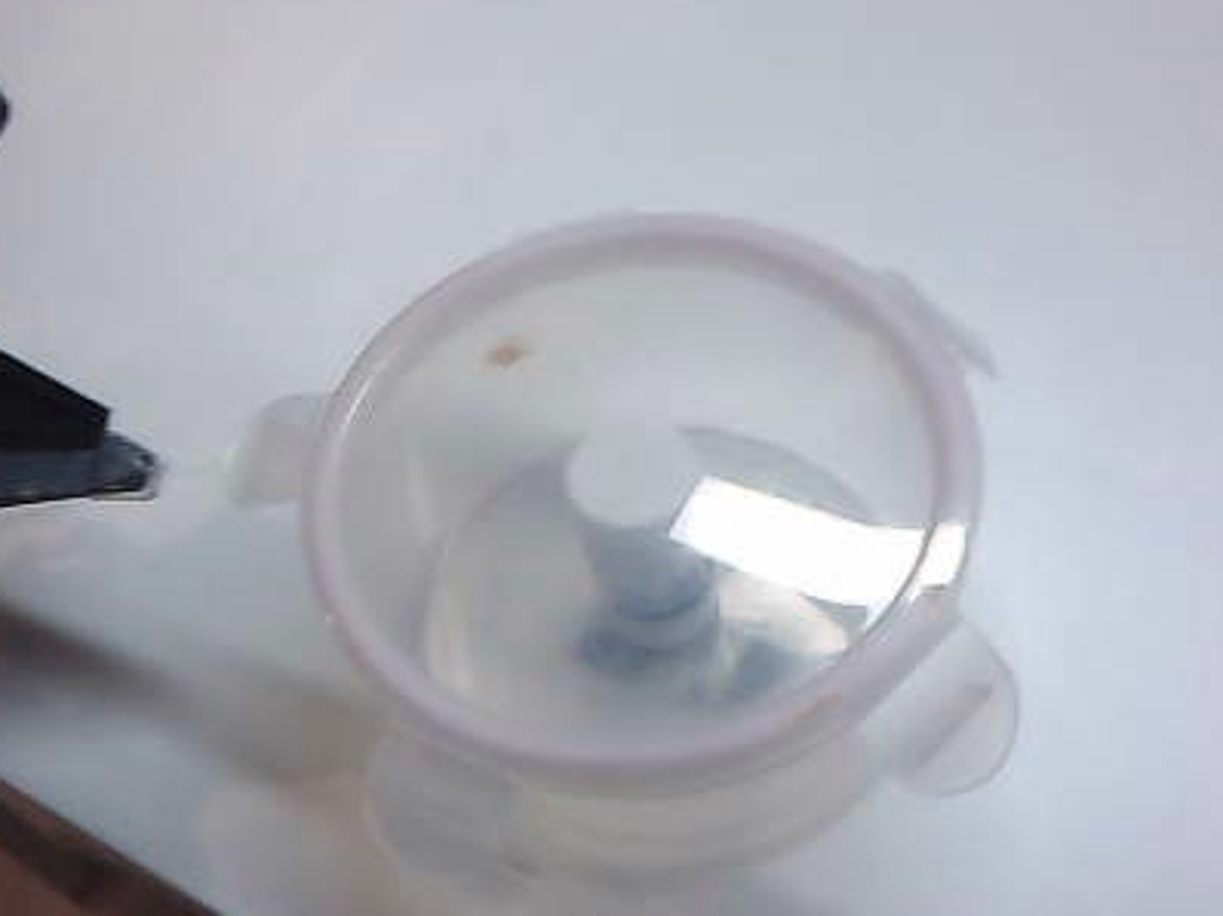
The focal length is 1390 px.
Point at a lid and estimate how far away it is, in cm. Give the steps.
Location: (640, 502)
Endpoints: (308, 501), (975, 501)
Size in pixels = 975 - 308 = 667 px
True size ~ 15.4 cm
Depth = focal length * true size / size in pixels = 1390 * 15.4 / 667 = 32.1 cm
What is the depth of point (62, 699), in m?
0.437
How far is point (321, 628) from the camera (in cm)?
42.8
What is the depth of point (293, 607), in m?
0.434
